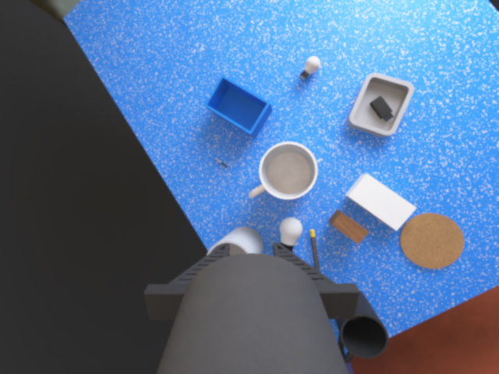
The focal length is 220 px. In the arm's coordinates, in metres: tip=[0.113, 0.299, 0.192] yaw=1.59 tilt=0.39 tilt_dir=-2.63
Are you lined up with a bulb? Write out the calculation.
Bulb: at (290, 232)
Spot straight below the gripper: (278, 205)
Gap right in the image: about 0.024 m
Gap up in the image: about -0.043 m
Image right, in the arm's axes = (cos(yaw), sin(yaw)) = (cos(1.59), sin(1.59)) = (-0.019, 1.000)
Image up, in the arm's axes = (-sin(yaw), cos(yaw)) = (-1.000, -0.019)
Move = gap right * image right + gap up * image up = 0.024 * (-0.019, 1.000) + (-0.043) * (-1.000, -0.019) = (0.043, 0.025) m
Goal = tip + move = (0.113, 0.299) + (0.043, 0.025) = (0.156, 0.324) m
Distance to move = sqrt(0.043^2 + 0.025^2) = 0.050 m
Lined up (within 0.02 m)? 0.050 >= 0.02, so no
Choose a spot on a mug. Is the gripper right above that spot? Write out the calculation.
Mug: at (287, 171)
Spot straight below the gripper: (278, 205)
Gap right in the image: about 0.017 m
Gap up in the image: about 0.066 m
Image right, in the arm's axes = (cos(yaw), sin(yaw)) = (cos(1.59), sin(1.59)) = (-0.019, 1.000)
Image up, in the arm's axes = (-sin(yaw), cos(yaw)) = (-1.000, -0.019)
Move = gap right * image right + gap up * image up = 0.017 * (-0.019, 1.000) + 0.066 * (-1.000, -0.019) = (-0.066, 0.016) m
Goal = tip + move = (0.113, 0.299) + (-0.066, 0.016) = (0.047, 0.315) m
Distance to move = sqrt((-0.066)^2 + 0.016^2) = 0.068 m
Lined up (within 0.02 m)? 0.068 >= 0.02, so no
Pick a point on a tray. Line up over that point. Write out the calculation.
Tray: at (238, 107)
Spot straight below the gripper: (278, 205)
Gap right in the image: about -0.078 m
Gap up in the image: about 0.197 m
Image right, in the arm's axes = (cos(yaw), sin(yaw)) = (cos(1.59), sin(1.59)) = (-0.019, 1.000)
Image up, in the arm's axes = (-sin(yaw), cos(yaw)) = (-1.000, -0.019)
Move = gap right * image right + gap up * image up = -0.078 * (-0.019, 1.000) + 0.197 * (-1.000, -0.019) = (-0.196, -0.082) m
Goal = tip + move = (0.113, 0.299) + (-0.196, -0.082) = (-0.083, 0.217) m
Distance to move = sqrt((-0.196)^2 + (-0.082)^2) = 0.212 m
Lined up to begin with (within 0.02 m)? 0.212 >= 0.02, so no
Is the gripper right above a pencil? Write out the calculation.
Pencil: at (314, 249)
Spot straight below the gripper: (278, 205)
Gap right in the image: about 0.067 m
Gap up in the image: about -0.081 m
Image right, in the arm's axes = (cos(yaw), sin(yaw)) = (cos(1.59), sin(1.59)) = (-0.019, 1.000)
Image up, in the arm's axes = (-sin(yaw), cos(yaw)) = (-1.000, -0.019)
Move = gap right * image right + gap up * image up = 0.067 * (-0.019, 1.000) + (-0.081) * (-1.000, -0.019) = (0.080, 0.069) m
Goal = tip + move = (0.113, 0.299) + (0.080, 0.069) = (0.193, 0.368) m
Distance to move = sqrt(0.080^2 + 0.069^2) = 0.106 m
Lined up (within 0.02 m)? 0.106 >= 0.02, so no
